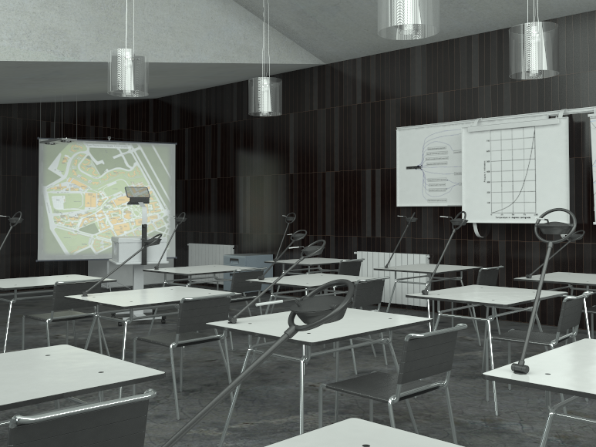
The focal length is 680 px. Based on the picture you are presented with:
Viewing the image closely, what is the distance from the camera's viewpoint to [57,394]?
78.5 inches

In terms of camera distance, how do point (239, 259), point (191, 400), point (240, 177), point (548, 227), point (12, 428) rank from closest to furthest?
point (12, 428) → point (548, 227) → point (191, 400) → point (239, 259) → point (240, 177)

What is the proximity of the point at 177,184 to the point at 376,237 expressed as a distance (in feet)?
14.1

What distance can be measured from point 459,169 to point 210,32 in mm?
3311

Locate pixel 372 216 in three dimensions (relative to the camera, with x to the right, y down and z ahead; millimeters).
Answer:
(954, -97, 8831)

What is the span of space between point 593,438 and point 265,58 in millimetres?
6149

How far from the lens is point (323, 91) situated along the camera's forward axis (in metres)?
9.41

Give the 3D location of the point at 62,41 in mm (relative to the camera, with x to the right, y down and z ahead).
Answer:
(-2286, -1772, 6554)

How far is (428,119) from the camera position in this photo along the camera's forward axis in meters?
8.26

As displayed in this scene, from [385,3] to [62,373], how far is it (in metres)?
2.74

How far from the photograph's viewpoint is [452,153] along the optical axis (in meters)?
7.98

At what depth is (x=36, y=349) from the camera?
2639 mm

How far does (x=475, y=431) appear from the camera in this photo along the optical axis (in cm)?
378

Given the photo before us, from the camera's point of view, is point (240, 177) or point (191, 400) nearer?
point (191, 400)

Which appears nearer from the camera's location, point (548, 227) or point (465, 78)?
point (548, 227)

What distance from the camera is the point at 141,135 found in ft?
39.1

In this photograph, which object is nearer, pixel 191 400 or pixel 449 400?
pixel 449 400

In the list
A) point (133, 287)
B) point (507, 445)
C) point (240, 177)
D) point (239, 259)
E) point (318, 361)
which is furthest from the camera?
point (240, 177)

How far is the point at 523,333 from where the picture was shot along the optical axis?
4.46 metres

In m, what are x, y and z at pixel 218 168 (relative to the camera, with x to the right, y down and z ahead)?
(-1.27, -0.89, 10.92)

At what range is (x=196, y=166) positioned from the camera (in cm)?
1130

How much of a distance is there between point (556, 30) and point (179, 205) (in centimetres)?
771

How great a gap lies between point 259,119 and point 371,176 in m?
2.31
